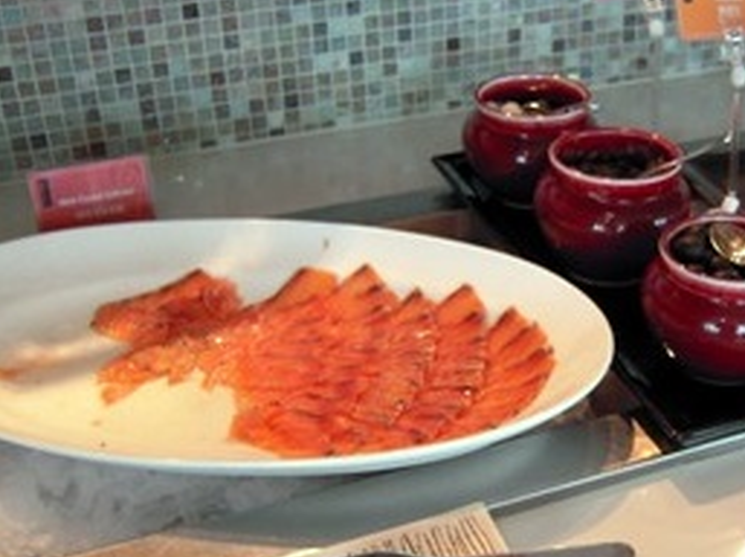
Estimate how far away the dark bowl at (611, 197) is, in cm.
117.3
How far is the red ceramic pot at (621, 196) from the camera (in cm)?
117.3
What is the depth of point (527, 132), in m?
1.250
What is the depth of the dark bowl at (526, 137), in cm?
130.4
